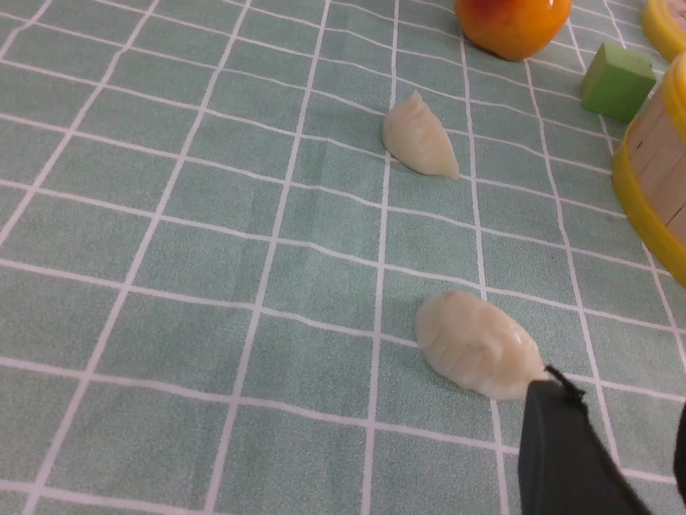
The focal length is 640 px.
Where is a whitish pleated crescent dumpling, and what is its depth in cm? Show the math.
Location: (475, 345)
Edge pixels: (458, 385), (502, 311)
Size in the image = √((502 - 458)² + (385 - 311)²) = 86 px
Physical size ≈ 3.6 cm
Depth = focal length · physical size / size in the image = 640 · 3.6 / 86 = 26.8 cm
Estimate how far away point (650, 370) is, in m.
0.285
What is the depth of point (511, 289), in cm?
29.7
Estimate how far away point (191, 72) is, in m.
0.348
